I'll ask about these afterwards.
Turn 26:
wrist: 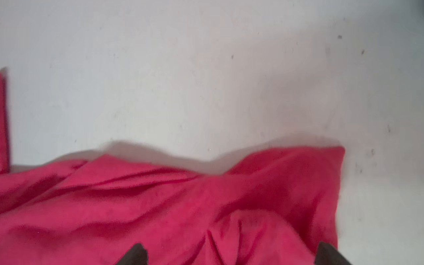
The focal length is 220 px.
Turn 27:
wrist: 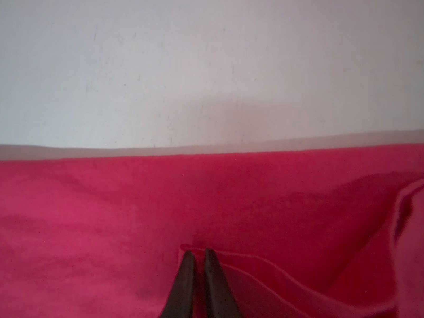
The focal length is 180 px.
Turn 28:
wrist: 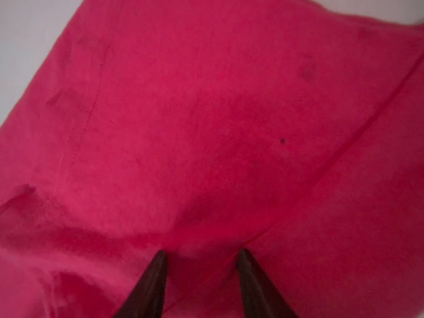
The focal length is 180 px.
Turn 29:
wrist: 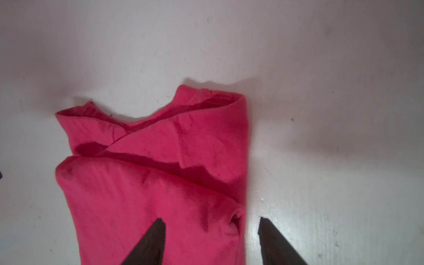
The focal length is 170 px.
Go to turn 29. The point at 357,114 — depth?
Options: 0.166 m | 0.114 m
0.114 m
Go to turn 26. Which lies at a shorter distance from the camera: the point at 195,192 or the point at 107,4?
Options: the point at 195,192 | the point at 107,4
the point at 195,192
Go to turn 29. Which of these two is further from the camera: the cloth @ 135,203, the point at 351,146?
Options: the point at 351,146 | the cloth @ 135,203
the cloth @ 135,203
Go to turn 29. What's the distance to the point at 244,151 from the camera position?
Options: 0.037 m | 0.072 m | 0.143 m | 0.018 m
0.143 m
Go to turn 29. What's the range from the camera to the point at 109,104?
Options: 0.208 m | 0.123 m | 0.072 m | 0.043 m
0.208 m
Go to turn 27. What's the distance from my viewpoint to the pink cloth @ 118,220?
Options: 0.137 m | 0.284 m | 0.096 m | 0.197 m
0.096 m
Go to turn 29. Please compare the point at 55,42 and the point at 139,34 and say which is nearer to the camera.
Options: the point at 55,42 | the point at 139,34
the point at 139,34
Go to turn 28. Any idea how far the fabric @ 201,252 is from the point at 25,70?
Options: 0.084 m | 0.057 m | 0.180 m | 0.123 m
0.180 m
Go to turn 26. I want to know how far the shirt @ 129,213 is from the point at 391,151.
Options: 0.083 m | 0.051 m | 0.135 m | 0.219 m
0.219 m
